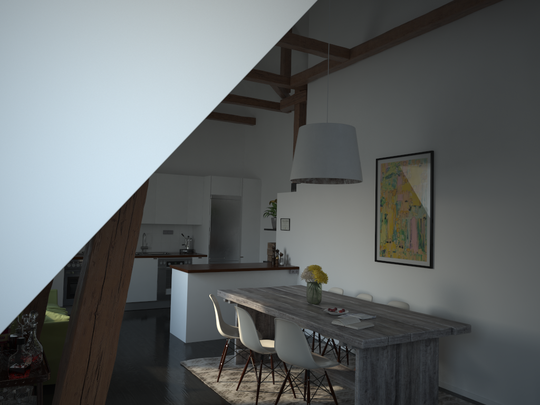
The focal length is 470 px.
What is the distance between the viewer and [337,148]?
4.19 metres

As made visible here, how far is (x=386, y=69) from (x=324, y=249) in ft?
7.85

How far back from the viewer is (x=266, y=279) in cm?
648

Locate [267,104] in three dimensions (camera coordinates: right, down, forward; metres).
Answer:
(-0.05, -1.68, 8.00)

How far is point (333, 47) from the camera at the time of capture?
17.7ft

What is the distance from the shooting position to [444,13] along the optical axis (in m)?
4.37

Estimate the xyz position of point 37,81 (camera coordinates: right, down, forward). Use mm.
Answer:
(-520, -270, 1045)

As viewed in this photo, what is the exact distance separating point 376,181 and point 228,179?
3917 millimetres

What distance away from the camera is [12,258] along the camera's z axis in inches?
39.9

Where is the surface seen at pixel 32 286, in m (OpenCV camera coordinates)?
(-0.52, 0.18, 1.03)

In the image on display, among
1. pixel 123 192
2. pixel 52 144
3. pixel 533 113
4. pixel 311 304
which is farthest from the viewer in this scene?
pixel 311 304

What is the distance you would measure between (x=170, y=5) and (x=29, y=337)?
7.45ft

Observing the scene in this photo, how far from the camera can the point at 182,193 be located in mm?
8577

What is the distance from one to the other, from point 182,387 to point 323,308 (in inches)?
58.9

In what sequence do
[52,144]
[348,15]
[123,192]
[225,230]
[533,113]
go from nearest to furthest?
[52,144], [123,192], [533,113], [348,15], [225,230]

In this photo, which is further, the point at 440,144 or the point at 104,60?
the point at 440,144

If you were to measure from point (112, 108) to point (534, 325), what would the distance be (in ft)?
12.6

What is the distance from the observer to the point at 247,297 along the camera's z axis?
15.5 ft

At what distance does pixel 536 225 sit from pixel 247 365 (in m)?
2.73

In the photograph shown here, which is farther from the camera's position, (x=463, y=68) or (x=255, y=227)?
(x=255, y=227)

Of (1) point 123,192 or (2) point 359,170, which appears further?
(2) point 359,170

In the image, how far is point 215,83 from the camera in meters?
1.26

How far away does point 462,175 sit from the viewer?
4410 mm
